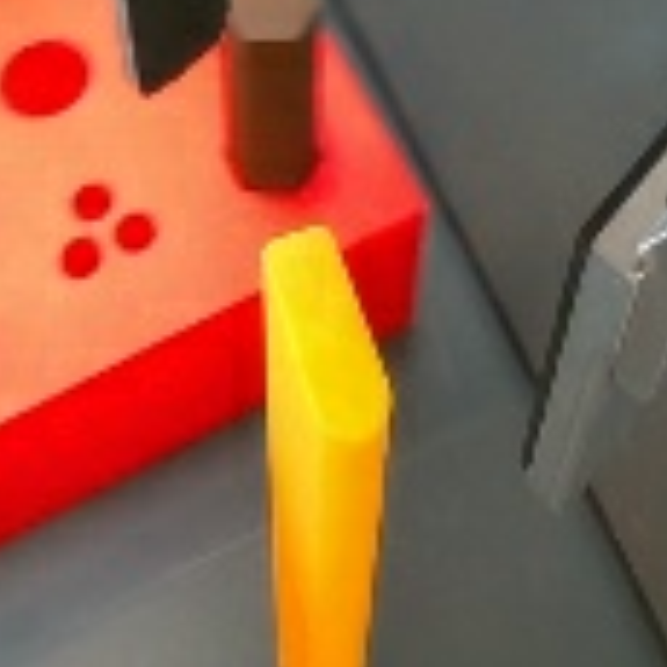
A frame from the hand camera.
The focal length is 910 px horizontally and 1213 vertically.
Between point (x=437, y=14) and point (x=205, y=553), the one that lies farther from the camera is point (x=437, y=14).
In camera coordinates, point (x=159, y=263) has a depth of 31.1 centimetres.
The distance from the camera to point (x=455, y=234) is 39.0 centimetres.
